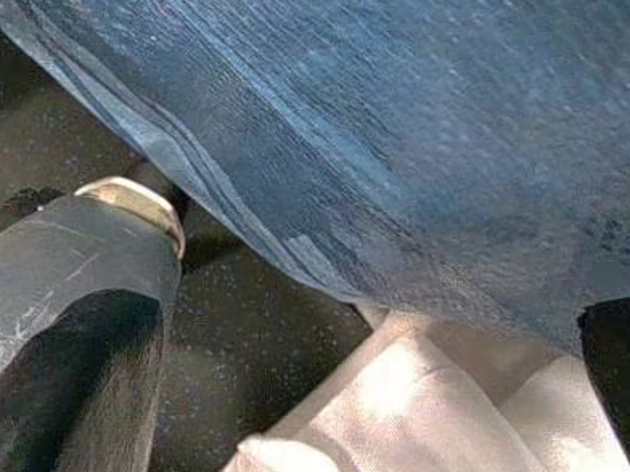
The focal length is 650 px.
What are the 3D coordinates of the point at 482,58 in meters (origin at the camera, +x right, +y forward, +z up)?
(0.023, 0.091, 0.025)

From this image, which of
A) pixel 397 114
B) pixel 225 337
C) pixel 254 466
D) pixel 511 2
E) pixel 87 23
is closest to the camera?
pixel 511 2

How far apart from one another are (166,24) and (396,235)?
0.072 metres

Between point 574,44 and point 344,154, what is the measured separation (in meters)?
0.064

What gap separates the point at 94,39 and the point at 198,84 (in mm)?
48

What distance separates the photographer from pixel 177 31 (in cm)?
14.0

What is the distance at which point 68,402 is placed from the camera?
6.5 cm

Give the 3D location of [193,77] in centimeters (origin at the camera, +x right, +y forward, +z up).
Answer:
(-3.0, 15.9, 3.9)

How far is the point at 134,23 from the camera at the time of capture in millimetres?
151

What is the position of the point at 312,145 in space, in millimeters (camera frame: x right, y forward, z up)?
(-1, 145, 20)

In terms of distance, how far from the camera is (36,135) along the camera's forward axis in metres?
0.557

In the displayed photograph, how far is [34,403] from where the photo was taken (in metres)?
0.064

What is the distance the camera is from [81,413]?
0.216 feet

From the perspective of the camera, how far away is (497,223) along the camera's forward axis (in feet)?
0.410

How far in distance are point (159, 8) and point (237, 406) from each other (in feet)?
1.788

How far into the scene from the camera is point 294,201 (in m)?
0.188

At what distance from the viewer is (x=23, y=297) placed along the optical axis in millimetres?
141

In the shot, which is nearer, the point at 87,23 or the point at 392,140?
the point at 392,140

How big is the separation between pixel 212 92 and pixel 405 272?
0.232 feet

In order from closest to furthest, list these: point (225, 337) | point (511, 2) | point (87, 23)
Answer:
point (511, 2)
point (87, 23)
point (225, 337)

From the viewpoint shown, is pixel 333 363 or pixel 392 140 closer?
pixel 392 140

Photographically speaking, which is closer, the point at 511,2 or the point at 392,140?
the point at 511,2

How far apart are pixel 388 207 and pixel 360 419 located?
17.6cm
